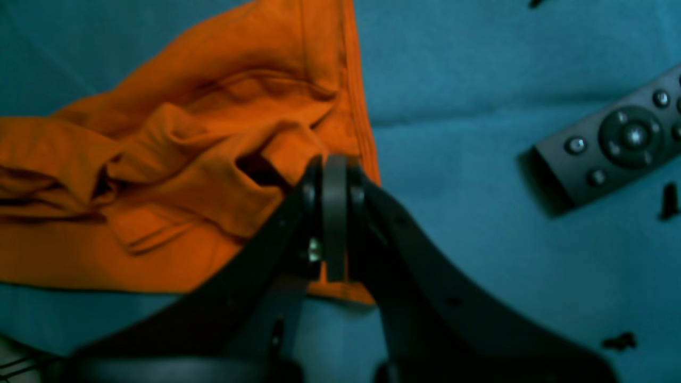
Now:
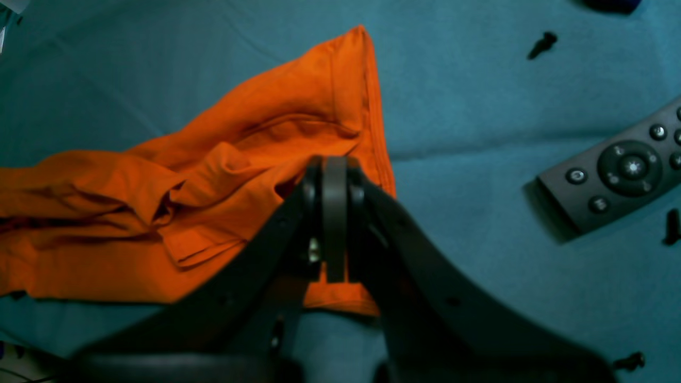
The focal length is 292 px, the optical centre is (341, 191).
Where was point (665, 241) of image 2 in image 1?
[661, 217]
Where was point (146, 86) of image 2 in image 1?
[72, 32]
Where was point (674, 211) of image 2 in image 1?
[672, 185]
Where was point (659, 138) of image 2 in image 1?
[663, 105]
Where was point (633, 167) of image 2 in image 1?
[635, 136]
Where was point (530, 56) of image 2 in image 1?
[531, 5]
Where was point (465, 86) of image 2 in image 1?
[457, 39]
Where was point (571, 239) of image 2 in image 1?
[563, 212]
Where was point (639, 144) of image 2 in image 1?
[642, 111]
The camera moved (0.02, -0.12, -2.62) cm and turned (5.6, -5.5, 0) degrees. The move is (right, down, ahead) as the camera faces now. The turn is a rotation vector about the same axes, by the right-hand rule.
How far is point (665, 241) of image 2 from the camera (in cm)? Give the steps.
In image 1: (661, 217)
Lens distortion: too large to triangulate
Depth ≈ 15.3 cm
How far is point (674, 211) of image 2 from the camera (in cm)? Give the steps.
In image 1: (672, 185)
Lens distortion: too large to triangulate
Depth ≈ 15.2 cm
